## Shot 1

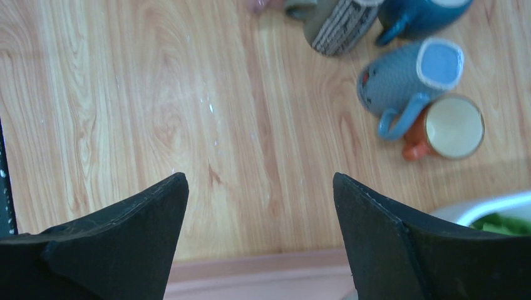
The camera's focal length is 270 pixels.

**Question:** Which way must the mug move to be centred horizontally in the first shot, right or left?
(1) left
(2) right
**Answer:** 1

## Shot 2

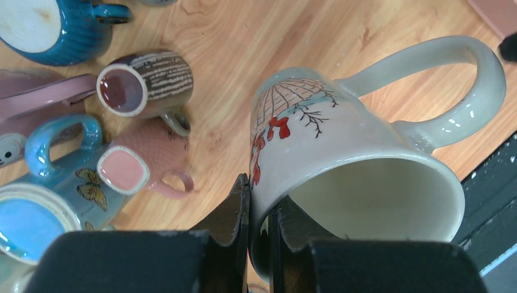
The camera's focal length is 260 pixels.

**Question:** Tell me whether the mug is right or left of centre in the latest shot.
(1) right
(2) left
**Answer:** 2

